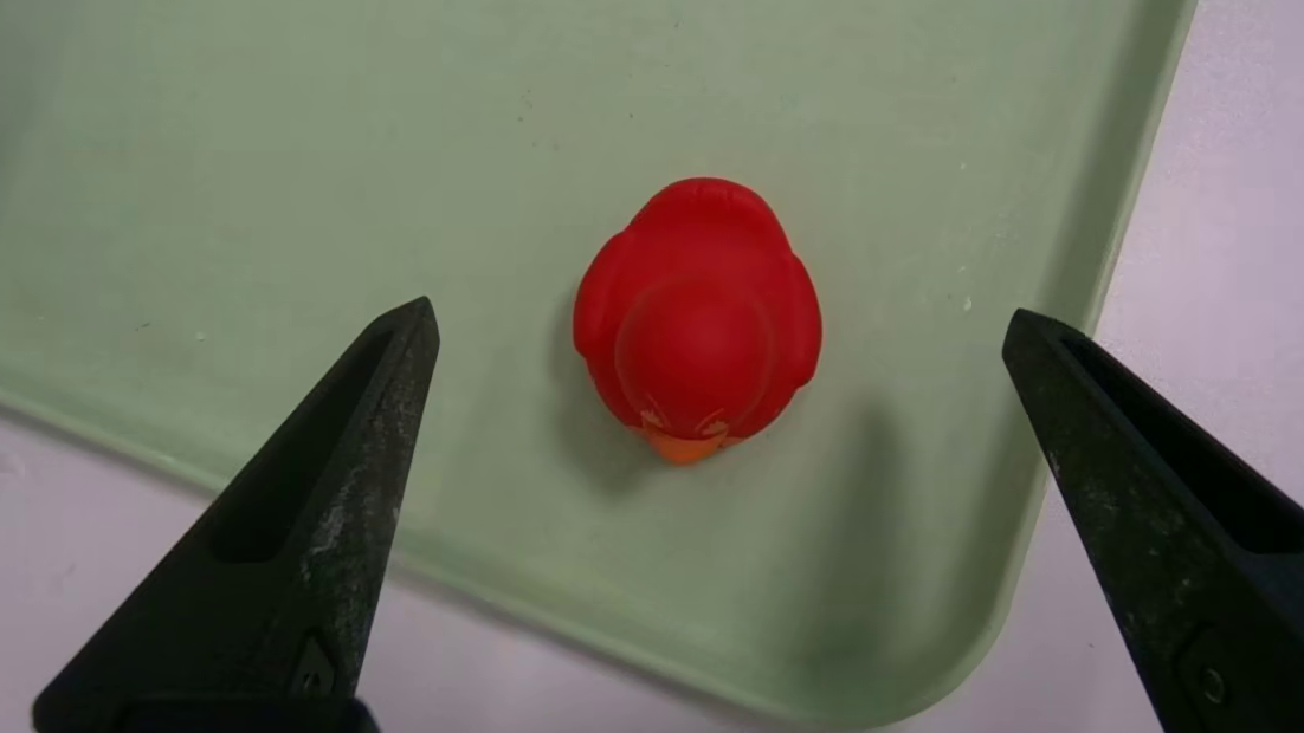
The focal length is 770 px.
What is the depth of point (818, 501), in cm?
15.5
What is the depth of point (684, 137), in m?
0.17
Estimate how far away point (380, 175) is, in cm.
16.8
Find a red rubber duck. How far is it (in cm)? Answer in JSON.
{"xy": [697, 319], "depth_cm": 12.0}
